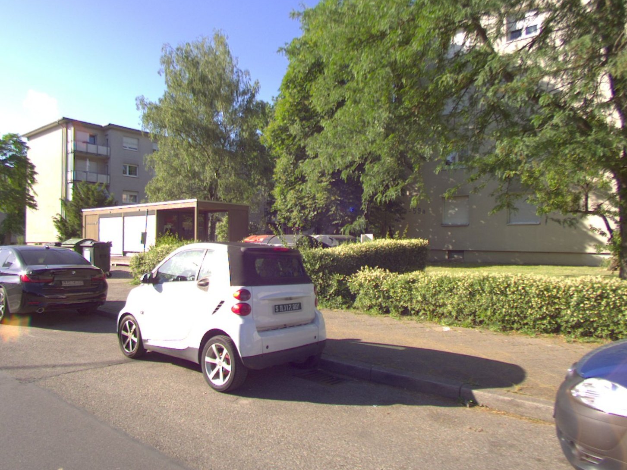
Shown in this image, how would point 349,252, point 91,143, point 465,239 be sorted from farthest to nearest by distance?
point 91,143 → point 465,239 → point 349,252

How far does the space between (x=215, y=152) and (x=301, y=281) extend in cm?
2649

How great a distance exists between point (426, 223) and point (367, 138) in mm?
14536

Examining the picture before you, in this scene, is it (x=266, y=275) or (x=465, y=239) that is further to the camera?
(x=465, y=239)

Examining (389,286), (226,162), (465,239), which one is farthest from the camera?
(226,162)

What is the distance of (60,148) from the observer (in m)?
37.9

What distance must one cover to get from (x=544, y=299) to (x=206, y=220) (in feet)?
63.8

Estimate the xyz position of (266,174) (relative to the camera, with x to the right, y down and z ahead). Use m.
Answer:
(-3.22, -4.00, 29.03)

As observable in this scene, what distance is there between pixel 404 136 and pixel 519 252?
14502 mm

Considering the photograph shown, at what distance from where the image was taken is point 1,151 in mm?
32870

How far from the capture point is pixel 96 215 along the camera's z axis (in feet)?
80.2

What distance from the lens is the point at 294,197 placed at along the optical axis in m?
20.8

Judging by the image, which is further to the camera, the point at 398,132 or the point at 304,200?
the point at 304,200

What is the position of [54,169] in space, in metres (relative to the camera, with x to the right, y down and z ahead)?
(-24.64, -6.03, 38.60)

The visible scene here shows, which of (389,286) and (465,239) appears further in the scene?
(465,239)

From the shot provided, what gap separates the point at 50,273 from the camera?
24.5 feet

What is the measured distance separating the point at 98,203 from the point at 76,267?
2237 cm

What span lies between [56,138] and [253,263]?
1662 inches

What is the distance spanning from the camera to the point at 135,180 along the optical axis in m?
41.9

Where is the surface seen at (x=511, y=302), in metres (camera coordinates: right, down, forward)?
(3.06, 1.02, 7.08)

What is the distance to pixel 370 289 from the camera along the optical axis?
863cm

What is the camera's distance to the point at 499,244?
69.3 feet

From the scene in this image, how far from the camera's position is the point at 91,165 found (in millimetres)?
39606
